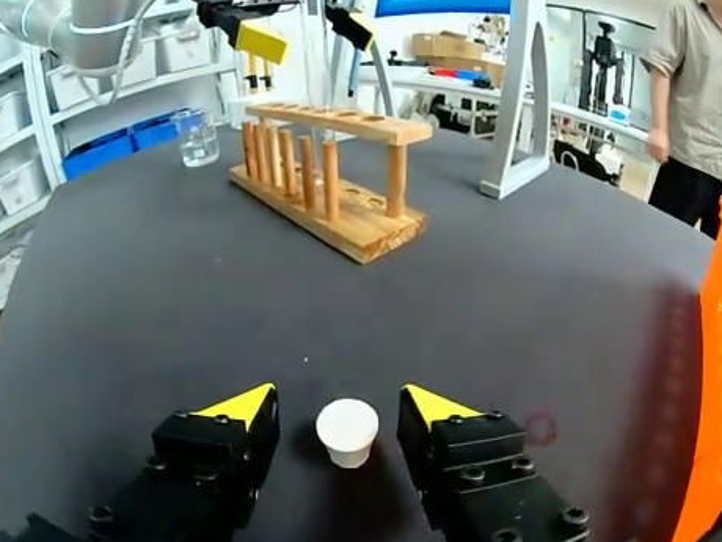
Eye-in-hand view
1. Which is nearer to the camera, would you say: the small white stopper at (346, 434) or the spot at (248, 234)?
The small white stopper at (346, 434).
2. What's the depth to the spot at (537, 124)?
35.5 centimetres.
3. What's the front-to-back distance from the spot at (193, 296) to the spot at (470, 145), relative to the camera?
27.4 centimetres.
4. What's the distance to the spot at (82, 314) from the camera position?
17.7 centimetres.
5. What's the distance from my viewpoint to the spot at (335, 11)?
23.4 centimetres.
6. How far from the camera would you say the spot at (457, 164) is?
39.4 centimetres.
